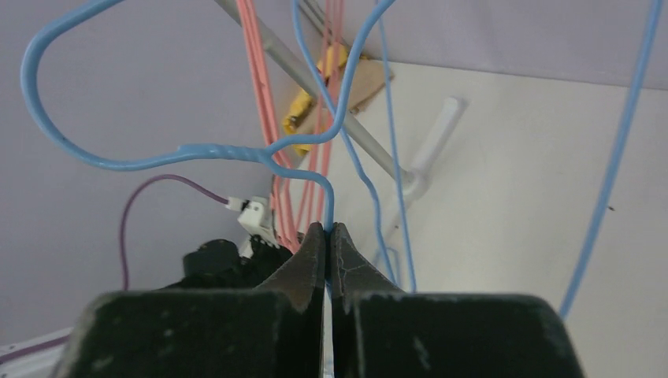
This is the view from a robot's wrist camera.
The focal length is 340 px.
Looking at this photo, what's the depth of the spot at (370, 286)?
3.2 inches
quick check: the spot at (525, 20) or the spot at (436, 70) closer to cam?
The spot at (525, 20)
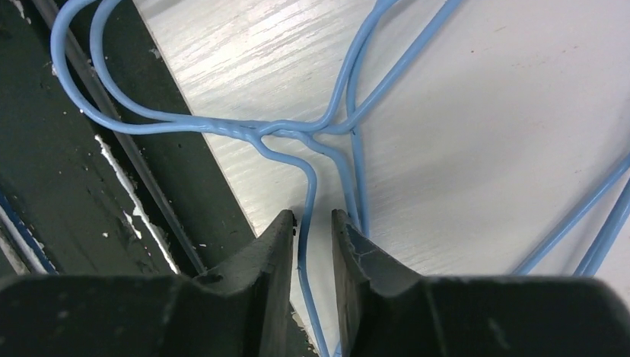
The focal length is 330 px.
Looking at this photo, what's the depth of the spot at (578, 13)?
4.9 inches
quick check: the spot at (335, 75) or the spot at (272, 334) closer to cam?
The spot at (272, 334)
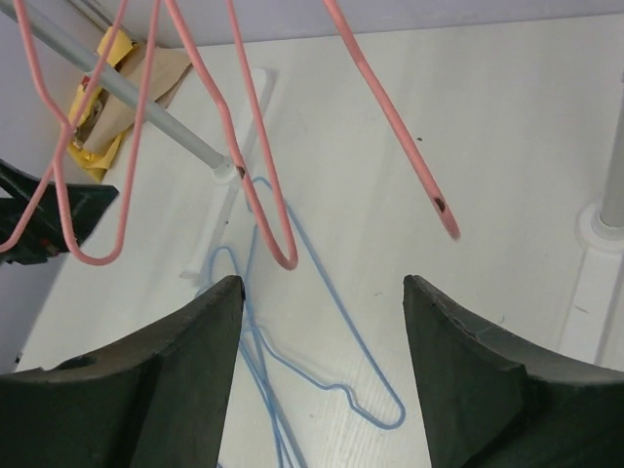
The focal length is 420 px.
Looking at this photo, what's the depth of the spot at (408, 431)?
16.9 inches
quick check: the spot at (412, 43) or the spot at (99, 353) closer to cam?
The spot at (99, 353)
